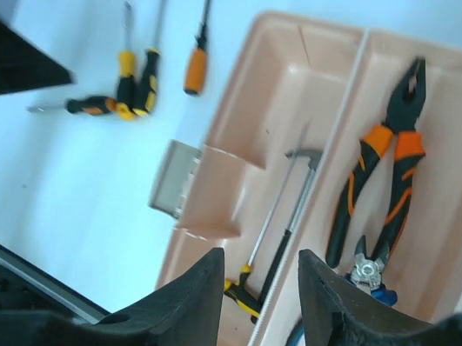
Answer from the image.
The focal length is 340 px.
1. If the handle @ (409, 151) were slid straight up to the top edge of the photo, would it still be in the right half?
Yes.
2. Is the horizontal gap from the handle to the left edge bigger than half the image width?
Yes.
